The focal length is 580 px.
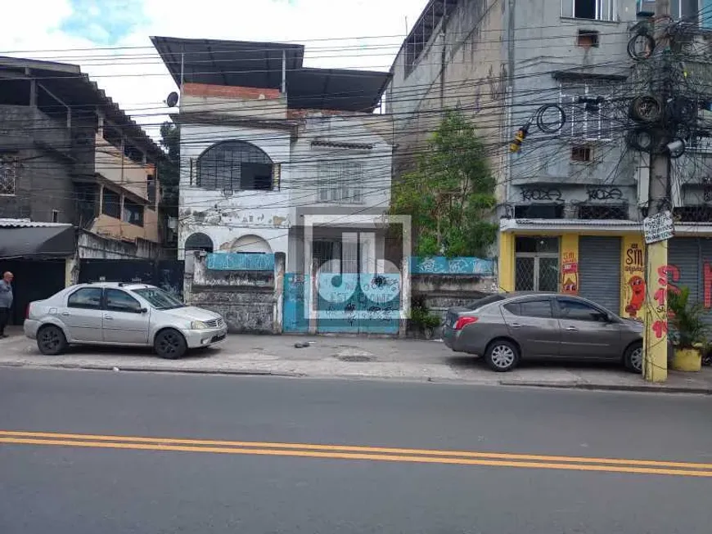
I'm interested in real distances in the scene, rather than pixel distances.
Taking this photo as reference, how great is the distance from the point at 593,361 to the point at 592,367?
0.44 meters

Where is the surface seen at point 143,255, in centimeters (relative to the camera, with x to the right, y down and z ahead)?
(-977, -53, 2688)

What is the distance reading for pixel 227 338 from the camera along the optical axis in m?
14.8

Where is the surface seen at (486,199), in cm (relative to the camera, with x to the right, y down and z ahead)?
(393, -202, 1758)

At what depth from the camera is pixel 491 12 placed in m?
18.5

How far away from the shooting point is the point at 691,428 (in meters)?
7.18

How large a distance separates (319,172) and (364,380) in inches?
538

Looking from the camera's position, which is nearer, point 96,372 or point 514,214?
point 96,372

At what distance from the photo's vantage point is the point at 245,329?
15562 mm

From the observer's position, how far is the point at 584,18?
54.8ft

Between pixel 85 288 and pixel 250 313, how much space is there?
4523 millimetres

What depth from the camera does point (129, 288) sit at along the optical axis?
475 inches

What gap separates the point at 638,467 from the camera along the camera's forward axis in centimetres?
549

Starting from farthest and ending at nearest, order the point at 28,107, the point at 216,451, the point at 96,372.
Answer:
the point at 28,107, the point at 96,372, the point at 216,451

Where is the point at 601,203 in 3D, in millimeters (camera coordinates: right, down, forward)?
(6966, -1808, 16547)

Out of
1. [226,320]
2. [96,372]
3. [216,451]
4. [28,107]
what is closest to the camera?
[216,451]

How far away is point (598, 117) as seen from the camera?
1634cm

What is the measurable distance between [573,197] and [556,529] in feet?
45.6

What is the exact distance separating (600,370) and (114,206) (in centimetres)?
2179

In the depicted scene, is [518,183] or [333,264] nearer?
[518,183]

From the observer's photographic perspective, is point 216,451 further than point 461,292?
No

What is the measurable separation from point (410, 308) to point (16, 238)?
10.3m

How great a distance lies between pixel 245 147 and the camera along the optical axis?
2161 cm
